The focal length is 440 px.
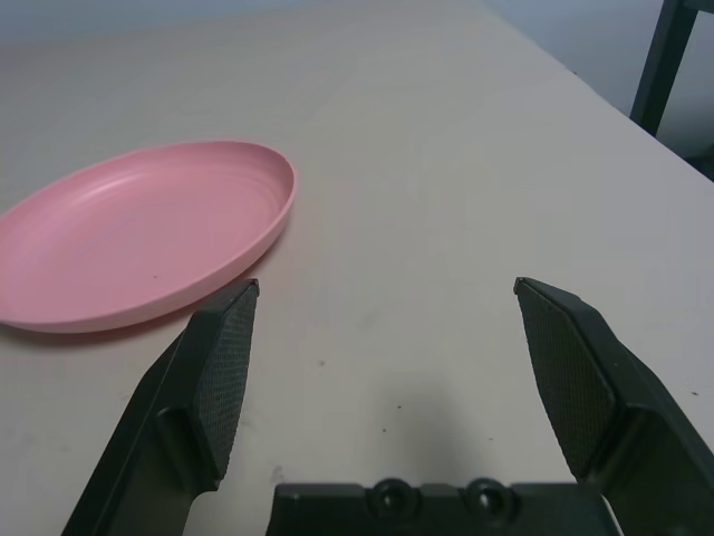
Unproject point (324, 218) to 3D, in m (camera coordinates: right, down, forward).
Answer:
(-0.017, -0.031, 0.281)

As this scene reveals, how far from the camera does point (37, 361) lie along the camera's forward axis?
211mm

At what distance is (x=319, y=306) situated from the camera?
22.2cm

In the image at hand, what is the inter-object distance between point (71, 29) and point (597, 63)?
1064 mm

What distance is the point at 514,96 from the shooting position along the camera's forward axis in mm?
398

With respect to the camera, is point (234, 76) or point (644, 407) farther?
point (234, 76)

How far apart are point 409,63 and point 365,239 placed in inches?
12.73

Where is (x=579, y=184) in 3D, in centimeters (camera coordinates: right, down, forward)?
(14.6, -5.3, 27.9)

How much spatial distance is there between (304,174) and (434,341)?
17.9cm

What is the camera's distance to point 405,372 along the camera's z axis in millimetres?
187

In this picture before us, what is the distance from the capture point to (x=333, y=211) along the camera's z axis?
285 millimetres

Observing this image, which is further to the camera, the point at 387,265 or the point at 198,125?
the point at 198,125

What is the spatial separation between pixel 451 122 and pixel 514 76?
121mm

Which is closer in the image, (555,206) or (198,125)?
(555,206)

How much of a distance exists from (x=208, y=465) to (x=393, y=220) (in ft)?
0.673

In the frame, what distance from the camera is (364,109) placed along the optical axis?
411mm

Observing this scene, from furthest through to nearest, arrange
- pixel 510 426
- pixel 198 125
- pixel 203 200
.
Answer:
pixel 198 125
pixel 203 200
pixel 510 426

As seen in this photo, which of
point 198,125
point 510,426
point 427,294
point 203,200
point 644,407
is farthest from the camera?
point 198,125

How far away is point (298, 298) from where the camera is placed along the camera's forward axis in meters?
0.228

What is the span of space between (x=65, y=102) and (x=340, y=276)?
1.602ft

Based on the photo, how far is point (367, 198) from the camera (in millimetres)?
293

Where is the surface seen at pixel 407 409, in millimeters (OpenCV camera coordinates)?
(22, 56, 173)

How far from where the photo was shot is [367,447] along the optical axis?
0.163 meters
